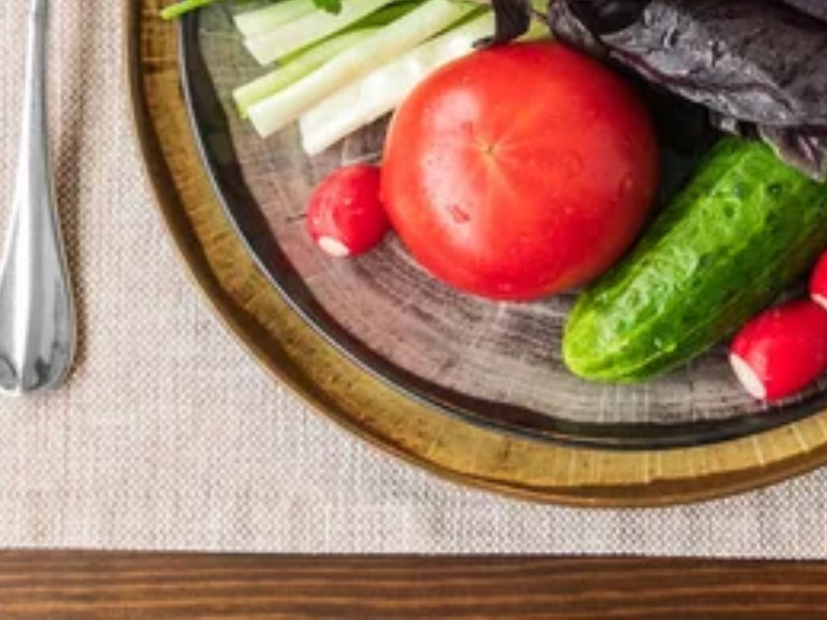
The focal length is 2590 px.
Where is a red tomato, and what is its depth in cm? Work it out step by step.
Position in the image: (518, 170)
Opposite edges: (384, 206), (656, 139)
Apparent size = sqrt((656 - 384)**2 + (206 - 139)**2) = 280 px
True size ~ 7.1 cm
Distance = focal length * true size / apparent size = 2590 * 7.1 / 280 = 65.7 cm
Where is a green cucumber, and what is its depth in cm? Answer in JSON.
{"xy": [745, 228], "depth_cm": 65.9}
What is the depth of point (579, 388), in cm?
68.9
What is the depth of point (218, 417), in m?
0.72
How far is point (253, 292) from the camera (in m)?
0.70
